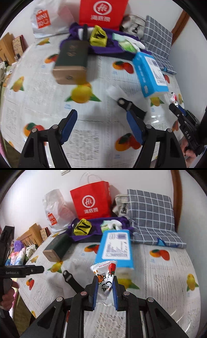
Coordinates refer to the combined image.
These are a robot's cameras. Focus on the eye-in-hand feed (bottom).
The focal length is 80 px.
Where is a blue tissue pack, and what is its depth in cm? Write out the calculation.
Pixel: (116, 248)
Endpoints: (96, 254), (131, 254)
Size in the image = 131 - 96 = 35 px
True size ≈ 8.5 cm
Depth = focal length · true size / size in the image = 80 · 8.5 / 35 = 19.4 cm
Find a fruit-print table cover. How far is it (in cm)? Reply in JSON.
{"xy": [162, 279], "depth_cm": 17.3}
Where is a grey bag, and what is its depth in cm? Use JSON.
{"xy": [120, 205], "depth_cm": 38.5}
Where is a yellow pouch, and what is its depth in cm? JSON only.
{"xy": [83, 228], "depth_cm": 37.1}
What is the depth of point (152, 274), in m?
0.191
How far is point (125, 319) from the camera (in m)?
0.130
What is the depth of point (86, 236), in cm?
30.7
